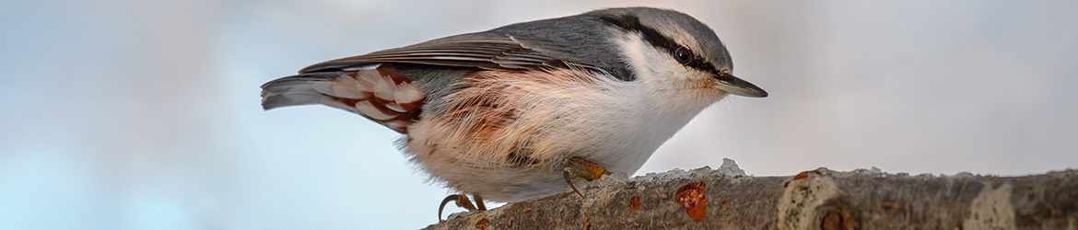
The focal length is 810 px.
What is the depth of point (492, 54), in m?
0.21
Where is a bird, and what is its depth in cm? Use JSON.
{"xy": [533, 97], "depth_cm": 20.0}
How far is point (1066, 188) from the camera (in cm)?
11.3
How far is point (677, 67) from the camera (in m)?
0.21
